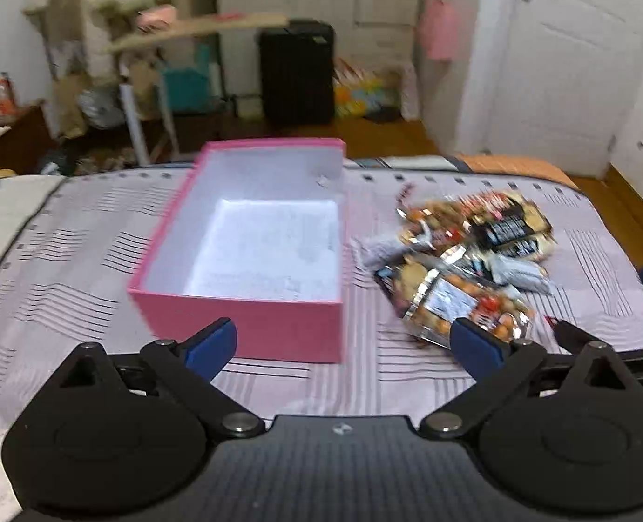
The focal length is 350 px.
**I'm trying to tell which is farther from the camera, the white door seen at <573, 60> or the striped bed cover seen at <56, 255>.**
The white door.

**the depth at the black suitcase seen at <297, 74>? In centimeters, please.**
143.0 centimeters.

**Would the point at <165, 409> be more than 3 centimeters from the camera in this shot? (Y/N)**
Y.

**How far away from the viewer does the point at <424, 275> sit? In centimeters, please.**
38.0 centimeters.

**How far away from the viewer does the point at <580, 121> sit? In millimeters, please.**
1199 millimeters.

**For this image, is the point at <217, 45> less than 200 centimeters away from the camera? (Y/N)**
Y.

